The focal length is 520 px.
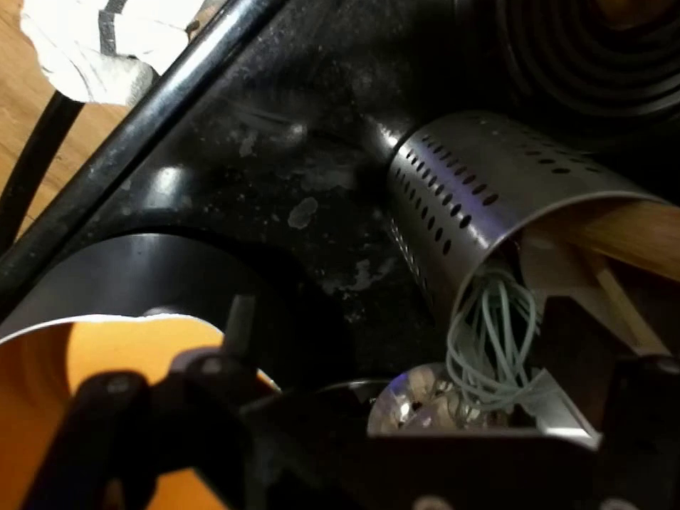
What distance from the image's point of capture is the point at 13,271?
1.251ft

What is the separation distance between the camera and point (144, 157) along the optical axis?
368mm

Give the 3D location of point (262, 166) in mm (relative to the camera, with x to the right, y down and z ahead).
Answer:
(-58, -66, 384)

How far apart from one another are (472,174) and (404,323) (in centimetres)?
21.0

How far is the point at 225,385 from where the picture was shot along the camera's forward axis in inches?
4.22

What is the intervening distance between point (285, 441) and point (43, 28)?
396 mm

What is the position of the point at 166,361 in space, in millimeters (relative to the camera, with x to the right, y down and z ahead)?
(-146, 90, 430)

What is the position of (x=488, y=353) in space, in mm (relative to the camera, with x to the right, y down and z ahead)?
(71, 48, 259)

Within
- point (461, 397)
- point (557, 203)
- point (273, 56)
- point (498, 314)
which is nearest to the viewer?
point (557, 203)

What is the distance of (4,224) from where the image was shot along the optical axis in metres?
0.44

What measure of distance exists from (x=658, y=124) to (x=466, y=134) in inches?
6.99

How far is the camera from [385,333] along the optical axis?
1.503 feet

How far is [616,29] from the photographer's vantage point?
372 millimetres

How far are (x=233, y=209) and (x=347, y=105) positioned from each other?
0.11 metres

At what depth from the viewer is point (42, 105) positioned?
1242 mm

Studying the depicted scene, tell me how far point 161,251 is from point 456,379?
203 mm

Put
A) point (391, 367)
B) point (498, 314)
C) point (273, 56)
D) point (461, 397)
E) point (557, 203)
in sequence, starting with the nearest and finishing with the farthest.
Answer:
point (557, 203), point (461, 397), point (498, 314), point (273, 56), point (391, 367)

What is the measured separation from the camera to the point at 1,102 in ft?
4.02

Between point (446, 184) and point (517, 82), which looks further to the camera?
point (517, 82)

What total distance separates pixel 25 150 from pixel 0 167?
107.7 cm

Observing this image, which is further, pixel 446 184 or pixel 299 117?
pixel 299 117

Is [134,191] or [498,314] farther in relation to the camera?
[134,191]

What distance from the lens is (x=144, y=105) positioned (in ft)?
1.14
